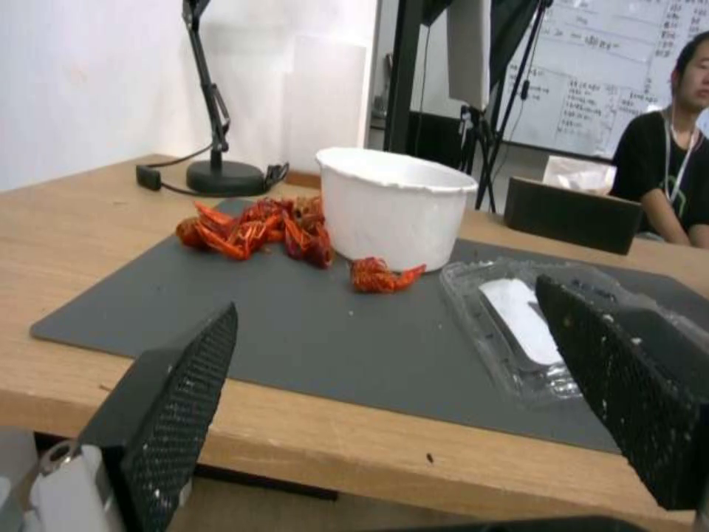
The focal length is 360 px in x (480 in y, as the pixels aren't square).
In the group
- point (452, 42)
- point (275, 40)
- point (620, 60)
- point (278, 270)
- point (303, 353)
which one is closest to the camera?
point (303, 353)

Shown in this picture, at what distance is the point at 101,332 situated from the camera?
0.941 ft

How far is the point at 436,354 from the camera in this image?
0.32 metres

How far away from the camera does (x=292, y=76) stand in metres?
0.78

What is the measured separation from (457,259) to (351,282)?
19.7cm

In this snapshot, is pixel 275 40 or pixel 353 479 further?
pixel 275 40

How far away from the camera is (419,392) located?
279mm

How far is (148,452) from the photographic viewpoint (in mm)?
70

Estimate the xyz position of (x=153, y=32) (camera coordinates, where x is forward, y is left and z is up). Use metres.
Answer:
(0.772, 0.425, 0.387)

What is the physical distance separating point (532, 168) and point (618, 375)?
2.91m

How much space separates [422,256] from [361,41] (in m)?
0.47

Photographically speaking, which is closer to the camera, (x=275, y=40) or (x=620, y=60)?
(x=275, y=40)

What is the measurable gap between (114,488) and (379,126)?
181.7 cm

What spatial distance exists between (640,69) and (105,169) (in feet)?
9.82

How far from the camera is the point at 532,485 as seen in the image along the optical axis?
0.22 metres

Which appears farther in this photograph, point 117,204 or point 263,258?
point 117,204

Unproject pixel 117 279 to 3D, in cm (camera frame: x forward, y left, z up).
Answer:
(35.6, 23.1, -0.7)

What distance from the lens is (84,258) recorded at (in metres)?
0.39

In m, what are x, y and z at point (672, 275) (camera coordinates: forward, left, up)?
(0.618, -0.565, -0.007)

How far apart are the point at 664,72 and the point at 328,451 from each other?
311.1 centimetres

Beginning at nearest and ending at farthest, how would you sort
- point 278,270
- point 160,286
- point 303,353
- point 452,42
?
point 303,353 < point 160,286 < point 278,270 < point 452,42

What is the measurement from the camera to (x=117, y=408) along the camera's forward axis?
0.07 meters

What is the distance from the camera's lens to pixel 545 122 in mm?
2425
